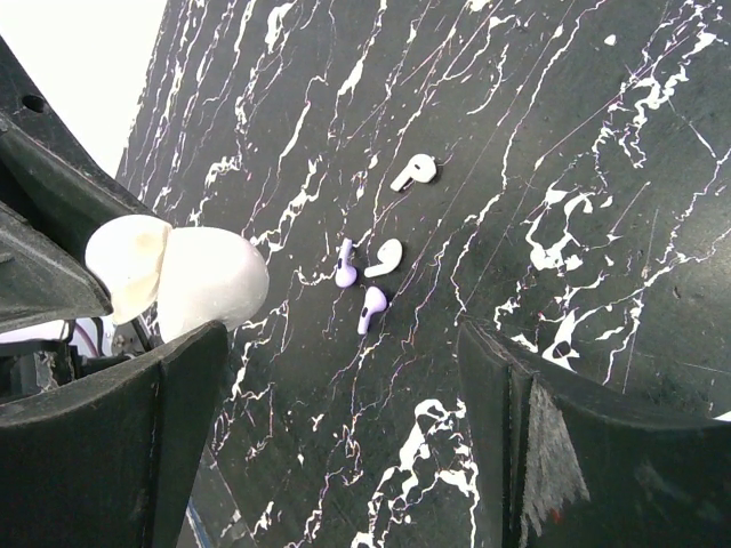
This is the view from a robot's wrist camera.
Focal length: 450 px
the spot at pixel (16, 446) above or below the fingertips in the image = below
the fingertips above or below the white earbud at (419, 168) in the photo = below
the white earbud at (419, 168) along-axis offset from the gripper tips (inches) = 5
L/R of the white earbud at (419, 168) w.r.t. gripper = right
